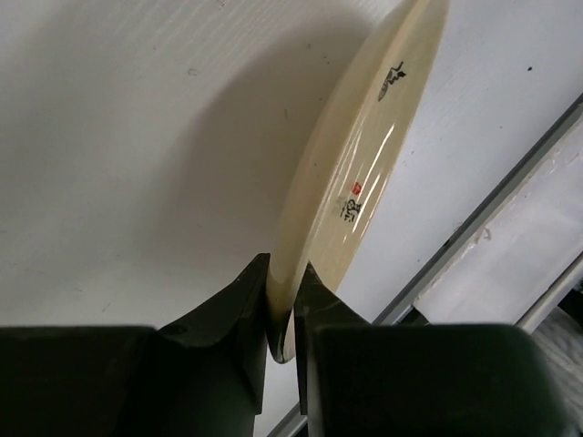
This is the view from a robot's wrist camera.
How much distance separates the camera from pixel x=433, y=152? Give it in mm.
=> about 236 mm
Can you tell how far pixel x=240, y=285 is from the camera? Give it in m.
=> about 0.106 m
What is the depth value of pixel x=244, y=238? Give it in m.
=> about 0.182 m
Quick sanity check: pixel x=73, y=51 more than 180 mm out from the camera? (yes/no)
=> no
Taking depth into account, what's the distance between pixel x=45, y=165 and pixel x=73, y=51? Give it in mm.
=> about 38 mm
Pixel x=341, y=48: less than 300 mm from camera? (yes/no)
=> yes
